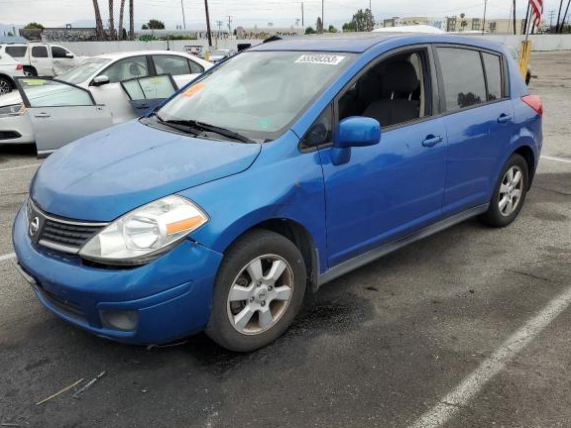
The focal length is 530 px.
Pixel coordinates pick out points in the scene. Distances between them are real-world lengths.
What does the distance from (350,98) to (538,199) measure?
3474mm

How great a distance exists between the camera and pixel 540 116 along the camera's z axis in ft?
16.3

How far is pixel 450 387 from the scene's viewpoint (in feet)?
8.94

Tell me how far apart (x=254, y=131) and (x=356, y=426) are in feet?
5.64

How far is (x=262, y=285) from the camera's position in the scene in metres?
2.91

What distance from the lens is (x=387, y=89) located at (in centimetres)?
393

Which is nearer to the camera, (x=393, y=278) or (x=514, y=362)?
(x=514, y=362)

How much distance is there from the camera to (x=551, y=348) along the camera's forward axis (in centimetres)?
308

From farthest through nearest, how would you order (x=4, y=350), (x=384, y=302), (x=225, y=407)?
(x=384, y=302), (x=4, y=350), (x=225, y=407)

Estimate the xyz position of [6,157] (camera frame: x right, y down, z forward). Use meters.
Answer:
(-4.42, -0.90, 8.34)

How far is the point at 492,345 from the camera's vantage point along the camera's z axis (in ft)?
10.2

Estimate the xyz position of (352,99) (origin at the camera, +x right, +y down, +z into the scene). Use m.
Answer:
(0.44, -0.76, 3.53)

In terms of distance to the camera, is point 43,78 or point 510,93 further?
point 43,78

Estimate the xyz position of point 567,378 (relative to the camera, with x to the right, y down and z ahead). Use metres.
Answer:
(1.48, 0.86, 2.79)

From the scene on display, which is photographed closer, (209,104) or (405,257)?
(209,104)

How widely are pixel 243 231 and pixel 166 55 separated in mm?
7707

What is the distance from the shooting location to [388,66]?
3.78 m

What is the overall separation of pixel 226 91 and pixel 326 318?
170 centimetres

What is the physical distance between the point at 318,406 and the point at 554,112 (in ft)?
39.2

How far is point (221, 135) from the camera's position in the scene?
3206 mm

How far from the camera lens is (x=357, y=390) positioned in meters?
2.70

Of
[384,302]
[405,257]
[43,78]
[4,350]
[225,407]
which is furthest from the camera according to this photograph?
[43,78]

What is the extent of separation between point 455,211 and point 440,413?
203 cm
